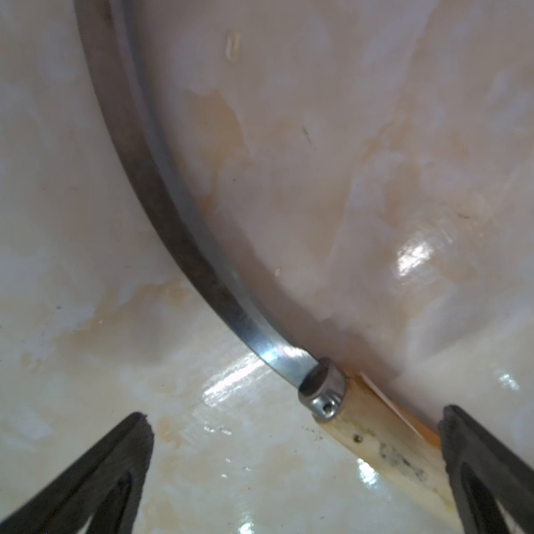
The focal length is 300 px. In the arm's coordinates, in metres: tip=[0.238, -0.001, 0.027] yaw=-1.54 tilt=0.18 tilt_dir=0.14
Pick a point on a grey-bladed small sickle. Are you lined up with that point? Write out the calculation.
Grey-bladed small sickle: at (120, 86)
Spot straight below the gripper: (298, 408)
Offset right in the picture ≈ -0.050 m
Offset up in the picture ≈ 0.094 m
Picture right, in the arm's axes = (cos(yaw), sin(yaw)) = (cos(-1.54), sin(-1.54)) = (0.031, -1.000)
Picture up, in the arm's axes = (-sin(yaw), cos(yaw)) = (1.000, 0.031)
Move = offset right · picture right + offset up · picture up = -0.050 · (0.031, -1.000) + 0.094 · (1.000, 0.031) = (0.092, 0.053) m
Target = tip + move = (0.238, -0.001) + (0.092, 0.053) = (0.330, 0.052) m
Length of the move = √(0.092² + 0.053²) = 0.106 m
Lined up (within 0.02 m)? 0.106 ≥ 0.02, so no
